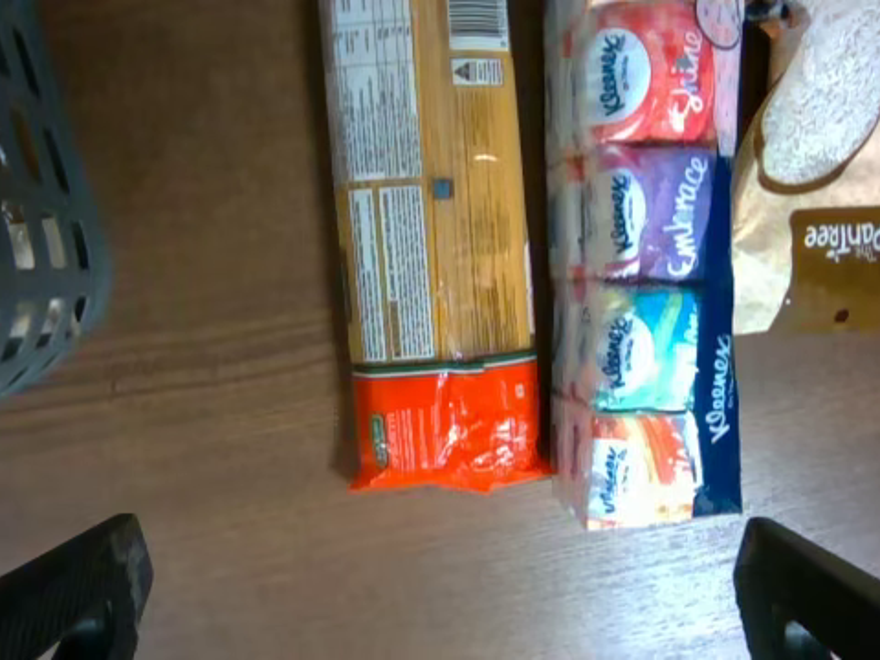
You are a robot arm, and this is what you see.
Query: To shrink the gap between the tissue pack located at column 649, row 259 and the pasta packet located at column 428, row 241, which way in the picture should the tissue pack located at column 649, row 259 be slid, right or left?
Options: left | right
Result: left
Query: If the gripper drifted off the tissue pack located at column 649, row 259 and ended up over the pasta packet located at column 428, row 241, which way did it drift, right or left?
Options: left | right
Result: left
